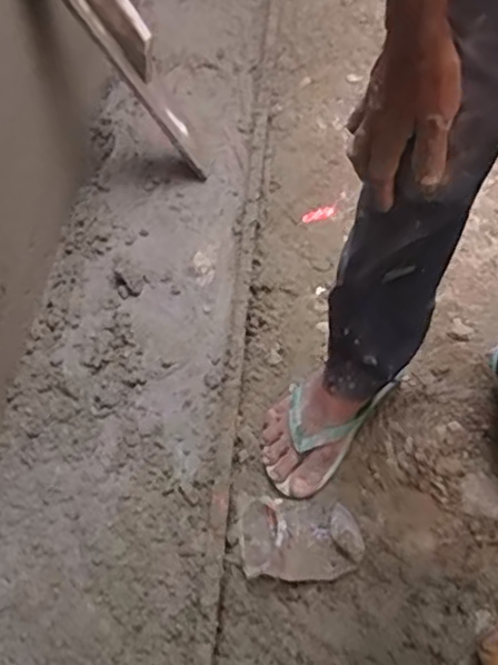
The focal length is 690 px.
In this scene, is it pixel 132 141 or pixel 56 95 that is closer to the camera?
pixel 56 95

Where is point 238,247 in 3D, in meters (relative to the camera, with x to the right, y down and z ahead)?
(-0.017, -0.137, 1.093)

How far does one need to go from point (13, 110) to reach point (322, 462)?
655mm

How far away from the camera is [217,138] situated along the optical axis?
1264mm

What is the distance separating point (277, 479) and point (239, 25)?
102.4 centimetres

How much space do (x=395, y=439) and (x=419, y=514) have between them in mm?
105

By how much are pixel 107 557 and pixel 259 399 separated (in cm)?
31.9

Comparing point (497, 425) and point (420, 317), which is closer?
point (420, 317)

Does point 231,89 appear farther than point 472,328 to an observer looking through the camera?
Yes

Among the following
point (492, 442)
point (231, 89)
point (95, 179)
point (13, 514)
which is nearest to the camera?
point (13, 514)

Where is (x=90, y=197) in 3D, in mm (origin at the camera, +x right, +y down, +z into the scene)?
(-273, -233, 1154)

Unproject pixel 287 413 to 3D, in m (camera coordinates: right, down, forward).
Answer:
(0.054, 0.114, 1.003)

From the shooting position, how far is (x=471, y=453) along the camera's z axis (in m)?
0.994

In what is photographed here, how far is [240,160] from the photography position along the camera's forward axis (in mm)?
1244

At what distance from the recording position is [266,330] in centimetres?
109.7

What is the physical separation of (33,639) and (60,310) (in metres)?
0.449

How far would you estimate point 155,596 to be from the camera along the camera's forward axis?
0.824 meters

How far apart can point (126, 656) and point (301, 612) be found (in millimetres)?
220

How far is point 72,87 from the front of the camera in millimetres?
1149

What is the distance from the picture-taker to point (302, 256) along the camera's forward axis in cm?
117.7

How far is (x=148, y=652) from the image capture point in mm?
791

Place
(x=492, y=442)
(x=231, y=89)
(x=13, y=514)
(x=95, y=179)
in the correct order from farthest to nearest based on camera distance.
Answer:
(x=231, y=89), (x=95, y=179), (x=492, y=442), (x=13, y=514)

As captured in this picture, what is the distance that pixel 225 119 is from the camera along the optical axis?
1.297m
